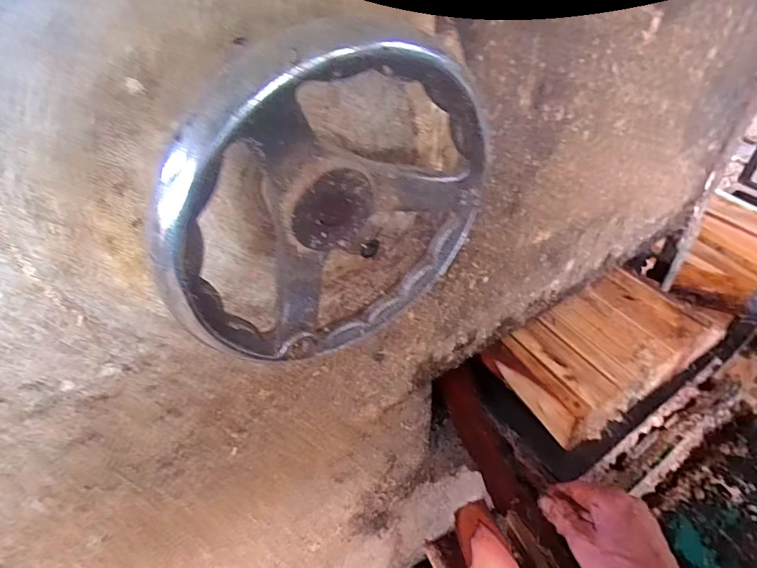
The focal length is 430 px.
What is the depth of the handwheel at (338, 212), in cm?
19.9
